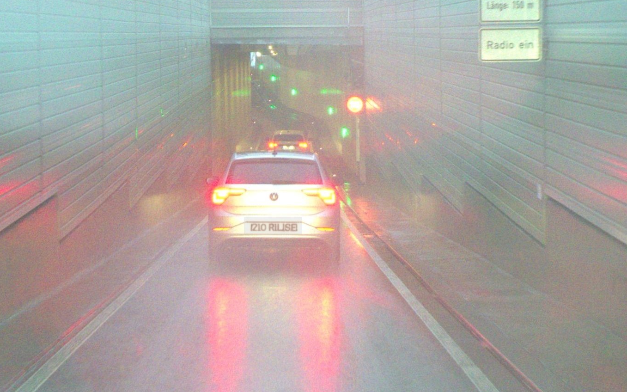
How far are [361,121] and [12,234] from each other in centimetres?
380

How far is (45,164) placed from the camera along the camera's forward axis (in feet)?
48.0

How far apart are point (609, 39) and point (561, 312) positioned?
3.19 metres

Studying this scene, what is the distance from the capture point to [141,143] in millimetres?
23638

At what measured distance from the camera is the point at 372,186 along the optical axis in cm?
1519

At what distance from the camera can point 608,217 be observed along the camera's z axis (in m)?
12.9

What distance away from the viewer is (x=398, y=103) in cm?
1516

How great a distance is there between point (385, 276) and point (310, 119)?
165 centimetres

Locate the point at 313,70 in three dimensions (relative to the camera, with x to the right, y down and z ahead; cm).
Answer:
(-1, -119, 1513)

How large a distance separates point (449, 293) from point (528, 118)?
306cm

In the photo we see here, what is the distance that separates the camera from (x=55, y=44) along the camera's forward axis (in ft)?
50.3

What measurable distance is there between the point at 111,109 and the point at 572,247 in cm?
696

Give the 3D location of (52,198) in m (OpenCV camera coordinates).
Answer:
(-2.49, 0.02, 15.11)

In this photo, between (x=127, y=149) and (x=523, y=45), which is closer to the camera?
(x=523, y=45)

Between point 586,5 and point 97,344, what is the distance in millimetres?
5841

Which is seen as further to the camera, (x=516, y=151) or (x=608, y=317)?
(x=516, y=151)

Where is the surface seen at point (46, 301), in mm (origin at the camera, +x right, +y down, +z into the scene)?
(-2449, 964, 14540)

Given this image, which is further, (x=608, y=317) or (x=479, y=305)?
(x=479, y=305)

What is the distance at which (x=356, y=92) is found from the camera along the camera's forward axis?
49.8 feet

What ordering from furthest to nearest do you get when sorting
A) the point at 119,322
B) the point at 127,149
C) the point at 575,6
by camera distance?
the point at 127,149, the point at 575,6, the point at 119,322

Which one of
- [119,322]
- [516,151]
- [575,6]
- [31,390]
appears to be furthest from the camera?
[516,151]

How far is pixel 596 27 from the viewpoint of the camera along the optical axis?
14.9 meters

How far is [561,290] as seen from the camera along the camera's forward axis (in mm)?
14952
